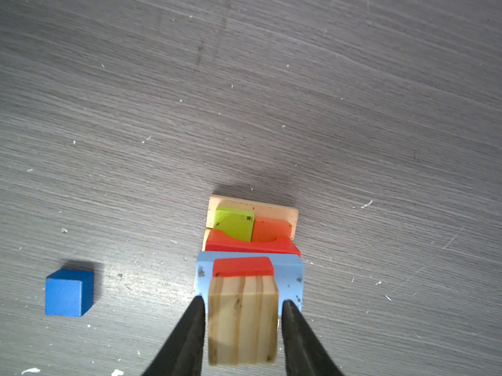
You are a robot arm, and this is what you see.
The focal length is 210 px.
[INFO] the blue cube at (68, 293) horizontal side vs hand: Left
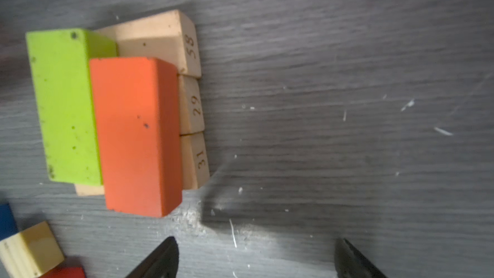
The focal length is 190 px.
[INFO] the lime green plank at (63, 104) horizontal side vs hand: Left
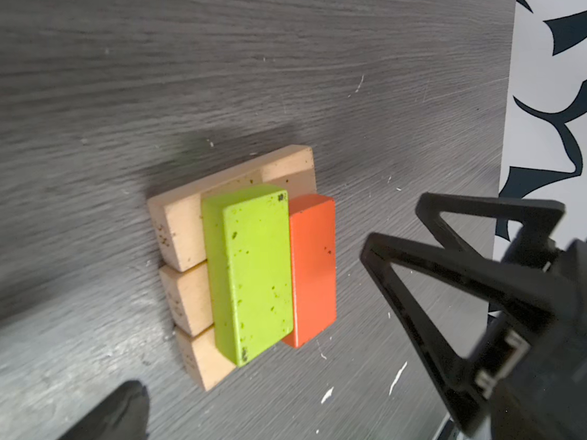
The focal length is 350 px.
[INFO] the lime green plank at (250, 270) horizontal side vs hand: Left
